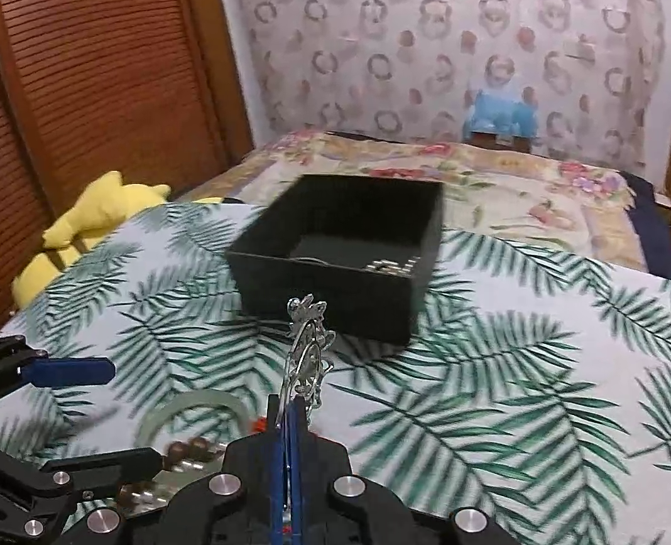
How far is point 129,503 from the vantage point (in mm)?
157

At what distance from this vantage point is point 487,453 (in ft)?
0.578

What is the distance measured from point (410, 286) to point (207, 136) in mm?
1332

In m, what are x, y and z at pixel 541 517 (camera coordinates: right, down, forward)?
(0.106, 0.114, 0.141)

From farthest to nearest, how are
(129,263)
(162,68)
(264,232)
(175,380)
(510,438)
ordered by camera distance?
(162,68), (129,263), (264,232), (175,380), (510,438)

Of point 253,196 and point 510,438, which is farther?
point 253,196

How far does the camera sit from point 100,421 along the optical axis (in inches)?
8.41

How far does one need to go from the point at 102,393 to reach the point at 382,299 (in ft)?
0.681

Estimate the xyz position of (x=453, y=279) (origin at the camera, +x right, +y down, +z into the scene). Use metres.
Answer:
(0.092, 0.004, 0.292)

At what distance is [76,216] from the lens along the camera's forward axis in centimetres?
64.4

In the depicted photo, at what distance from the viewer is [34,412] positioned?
0.221m

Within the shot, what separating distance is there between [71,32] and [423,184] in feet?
3.508

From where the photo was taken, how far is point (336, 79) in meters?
2.018

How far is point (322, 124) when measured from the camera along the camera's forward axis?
87.50 inches

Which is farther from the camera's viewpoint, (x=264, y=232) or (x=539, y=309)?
(x=264, y=232)

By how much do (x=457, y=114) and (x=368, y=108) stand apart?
498 millimetres

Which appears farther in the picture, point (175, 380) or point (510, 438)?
point (175, 380)

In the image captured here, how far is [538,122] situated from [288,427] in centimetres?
210.2

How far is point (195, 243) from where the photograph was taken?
388 mm

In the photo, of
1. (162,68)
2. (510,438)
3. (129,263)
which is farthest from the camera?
(162,68)

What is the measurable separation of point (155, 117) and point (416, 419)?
4.047 feet

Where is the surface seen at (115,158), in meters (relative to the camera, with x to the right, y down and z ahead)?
(-0.633, -0.356, 0.981)

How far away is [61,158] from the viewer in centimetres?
81.1
